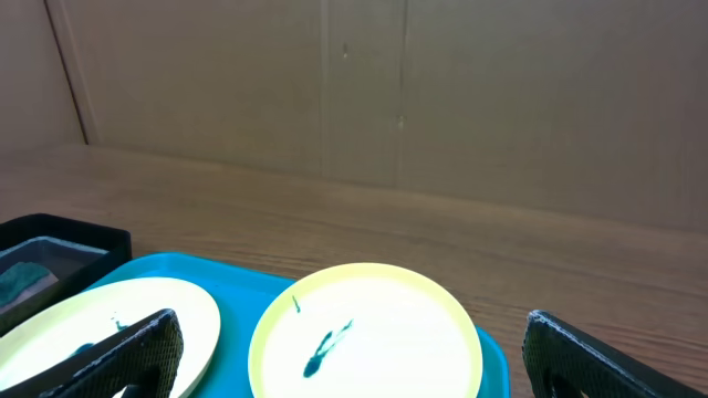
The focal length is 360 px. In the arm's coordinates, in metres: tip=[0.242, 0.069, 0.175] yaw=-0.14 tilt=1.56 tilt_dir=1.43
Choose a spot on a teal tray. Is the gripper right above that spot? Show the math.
Teal tray: at (245, 289)
Spot straight below the gripper: below the image
Gap right in the image: about -0.117 m
Gap up in the image: about 0.242 m
Image right, in the arm's axes = (cos(yaw), sin(yaw)) = (cos(-0.14), sin(-0.14)) = (0.990, -0.140)
Image up, in the arm's axes = (-sin(yaw), cos(yaw)) = (0.140, 0.990)
Move = gap right * image right + gap up * image up = -0.117 * (0.990, -0.140) + 0.242 * (0.140, 0.990) = (-0.082, 0.256) m
New position = tip + move = (0.242, 0.069) + (-0.082, 0.256) = (0.160, 0.325) m
Distance to move = sqrt((-0.082)^2 + 0.256^2) = 0.269 m
Lined up (within 0.02 m)? 0.269 >= 0.02, so no
